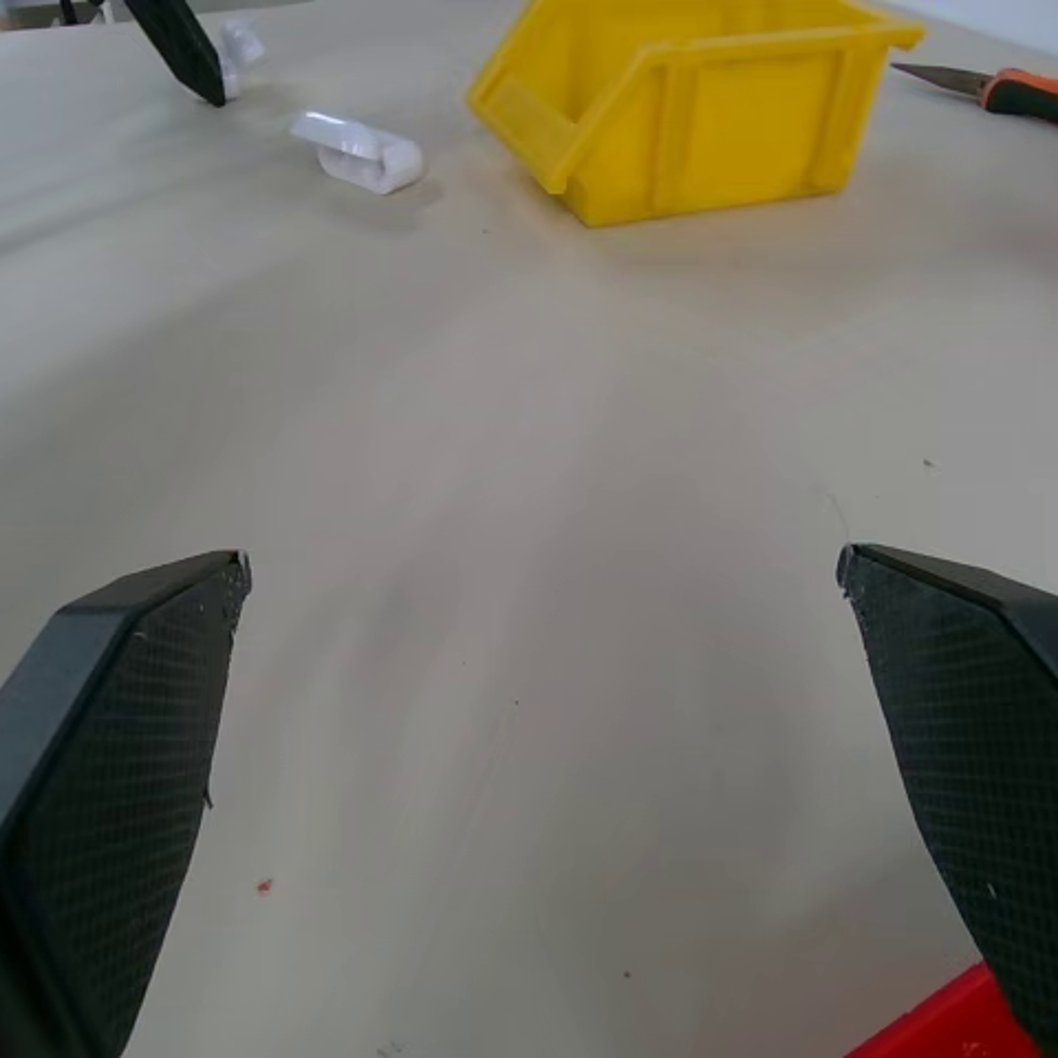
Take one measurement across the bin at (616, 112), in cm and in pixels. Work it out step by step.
True span ~ 18.7 cm
Endpoints: (474, 112), (867, 112)
Apparent span = 867 - 474 = 393 px
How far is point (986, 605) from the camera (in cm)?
7.5
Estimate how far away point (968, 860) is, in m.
0.077
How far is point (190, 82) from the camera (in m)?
0.493
